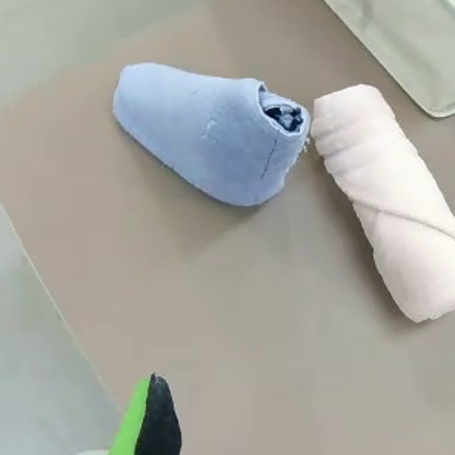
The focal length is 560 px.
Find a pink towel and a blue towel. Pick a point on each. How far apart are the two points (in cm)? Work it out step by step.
Pink towel: pixel (423, 251), depth ≈ 45.5 cm
Blue towel: pixel (231, 136), depth ≈ 38.8 cm
Offset across the image ≈ 17.8 cm
Depth offset = 45.5 - 38.8 = 6.7 cm
Total distance = √(offset across the image² + depth offset²) = √(17.8² + 6.7²) = 19.0 cm
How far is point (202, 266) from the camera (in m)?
0.502
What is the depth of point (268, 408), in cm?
46.9
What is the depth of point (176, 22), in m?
0.588
